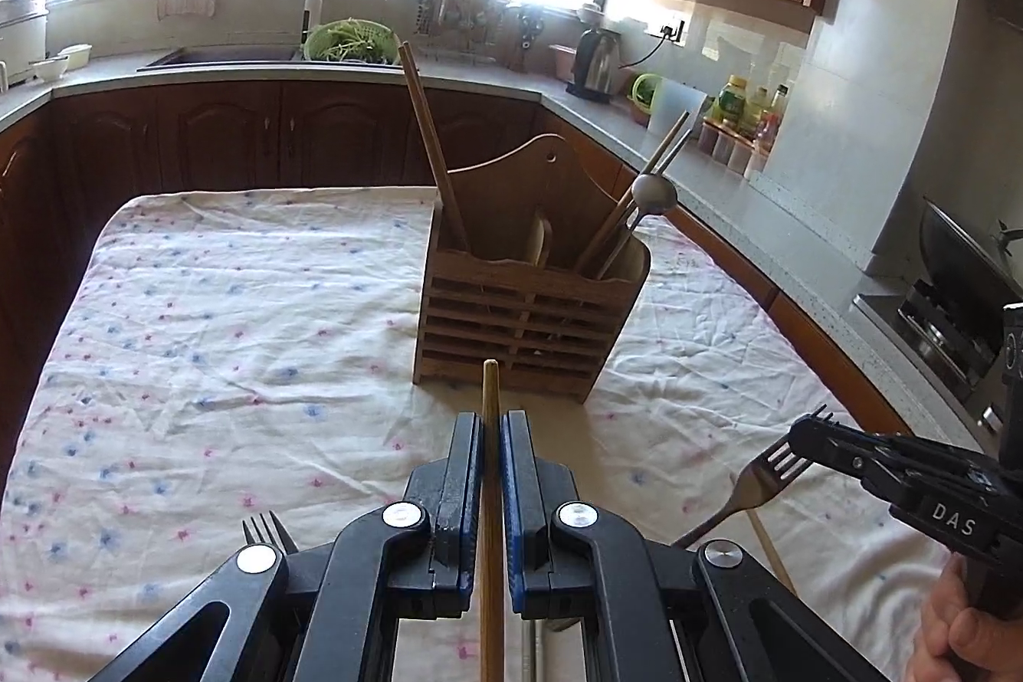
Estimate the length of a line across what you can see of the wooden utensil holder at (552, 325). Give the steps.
Actual span: about 19.2 cm
Opposite edges: (523, 390), (552, 135)
Span in the image = sqrt((552 - 523)^2 + (390 - 135)^2) = 257 px
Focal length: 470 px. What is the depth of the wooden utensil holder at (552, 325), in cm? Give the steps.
Depth = focal length * actual span / span in the image = 470 * 19.2 / 257 = 35.1 cm
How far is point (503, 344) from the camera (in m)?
0.336
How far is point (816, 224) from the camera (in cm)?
80.9
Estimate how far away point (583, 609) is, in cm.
6.7
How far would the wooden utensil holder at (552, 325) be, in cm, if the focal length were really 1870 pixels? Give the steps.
Depth = focal length * actual span / span in the image = 1870 * 19.2 / 257 = 139.7 cm
